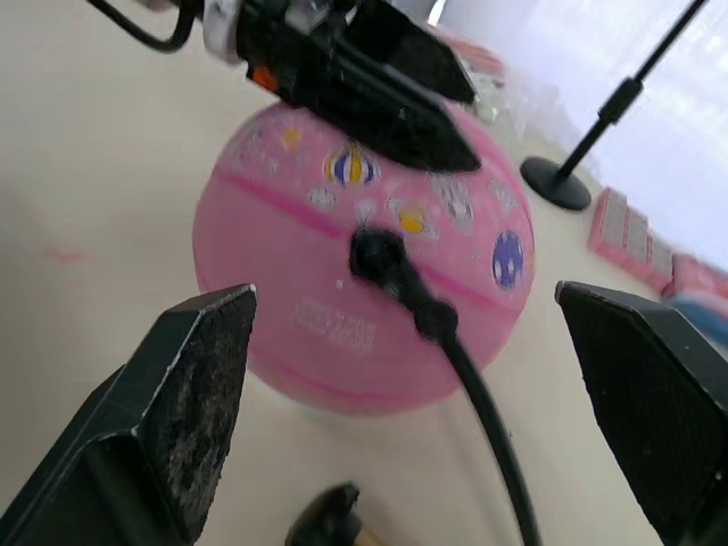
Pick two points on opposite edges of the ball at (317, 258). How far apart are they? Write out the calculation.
Actual size ~ 16.8 cm
Edges: (195, 255), (532, 266)
Apparent size = sqrt((532 - 195)**2 + (266 - 255)**2) = 337 px
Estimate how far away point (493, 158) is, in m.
0.220
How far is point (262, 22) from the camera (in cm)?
18.3
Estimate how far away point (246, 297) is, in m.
0.096
